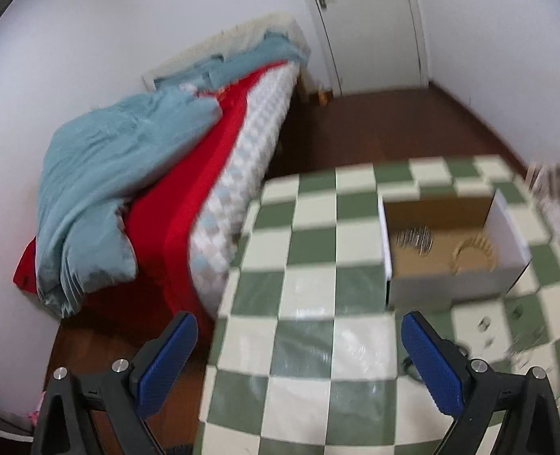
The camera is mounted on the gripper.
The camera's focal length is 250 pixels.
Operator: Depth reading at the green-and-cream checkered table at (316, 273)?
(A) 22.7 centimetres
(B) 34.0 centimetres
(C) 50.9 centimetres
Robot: B
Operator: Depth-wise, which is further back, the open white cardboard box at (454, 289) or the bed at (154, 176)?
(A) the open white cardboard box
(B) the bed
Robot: B
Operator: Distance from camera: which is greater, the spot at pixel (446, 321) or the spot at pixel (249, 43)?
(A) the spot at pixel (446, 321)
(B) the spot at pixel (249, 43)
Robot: B
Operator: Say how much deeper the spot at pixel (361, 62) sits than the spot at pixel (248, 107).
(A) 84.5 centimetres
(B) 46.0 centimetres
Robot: A
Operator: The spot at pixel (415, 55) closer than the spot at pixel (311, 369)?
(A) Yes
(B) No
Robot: B
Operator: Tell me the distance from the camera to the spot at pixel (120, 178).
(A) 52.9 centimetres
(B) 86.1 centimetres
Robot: A
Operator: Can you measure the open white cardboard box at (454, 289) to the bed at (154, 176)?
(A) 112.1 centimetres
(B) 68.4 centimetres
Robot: B
